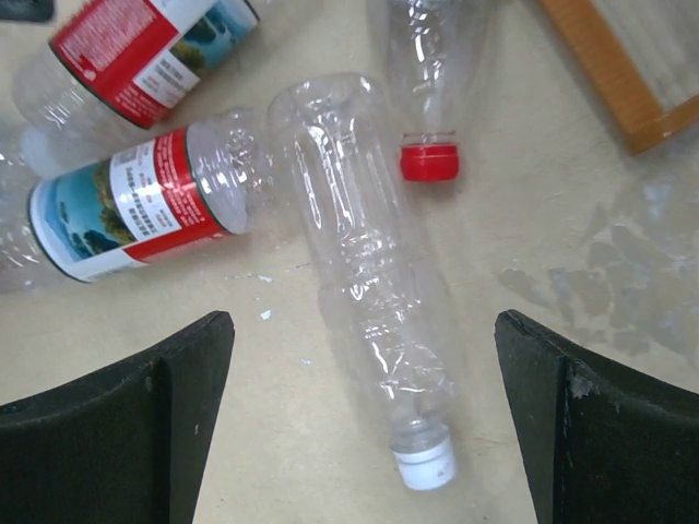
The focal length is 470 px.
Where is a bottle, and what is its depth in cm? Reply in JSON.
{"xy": [383, 305], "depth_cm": 24.9}
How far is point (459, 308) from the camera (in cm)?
27.5
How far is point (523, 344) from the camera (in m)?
0.123
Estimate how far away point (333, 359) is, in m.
0.284
